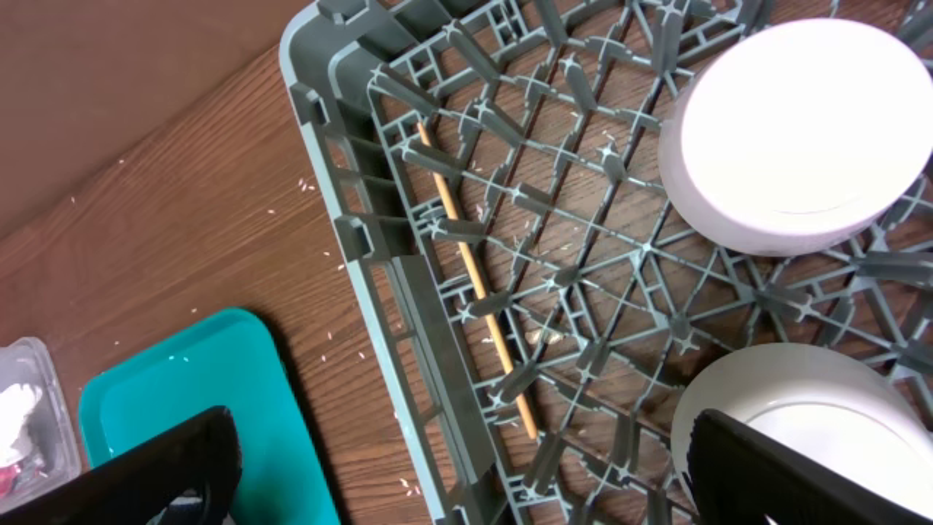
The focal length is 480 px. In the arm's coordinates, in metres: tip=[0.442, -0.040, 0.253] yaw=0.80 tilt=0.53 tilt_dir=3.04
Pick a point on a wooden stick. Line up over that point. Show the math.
Wooden stick: pixel (474, 277)
Where the gripper would land: (587, 306)
Error right in the picture ≈ -0.077 m
Error up in the picture ≈ 0.019 m
Picture right, in the arm's axes = (cos(yaw), sin(yaw)) = (cos(0.80), sin(0.80)) = (0.697, 0.717)
Picture up, in the arm's axes = (-sin(yaw), cos(yaw)) = (-0.717, 0.697)
Move = error right × picture right + error up × picture up = -0.077 × (0.697, 0.717) + 0.019 × (-0.717, 0.697) = (-0.067, -0.042) m
Goal = tip + move = (0.442, -0.040) + (-0.067, -0.042) = (0.375, -0.082) m
Length of the move = √((-0.067)² + (-0.042)²) = 0.079 m
Already lined up (within 0.02 m)? 0.079 ≥ 0.02, so no
